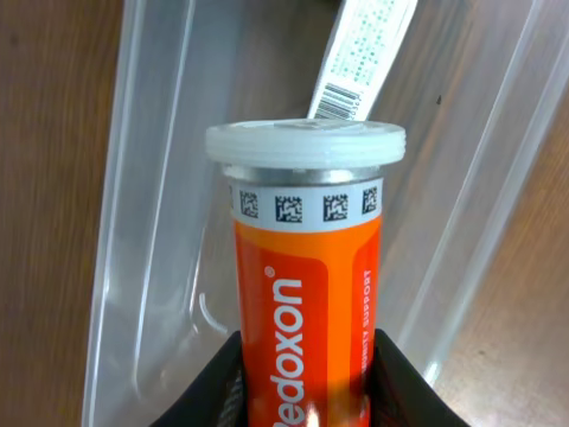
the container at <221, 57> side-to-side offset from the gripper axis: 5.2 cm to the left.
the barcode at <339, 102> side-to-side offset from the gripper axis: 1.2 cm to the right.
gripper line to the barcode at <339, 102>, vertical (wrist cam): 4.2 cm up.
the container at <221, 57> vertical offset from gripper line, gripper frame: 5.6 cm up.
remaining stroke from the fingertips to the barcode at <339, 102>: 10.0 cm.
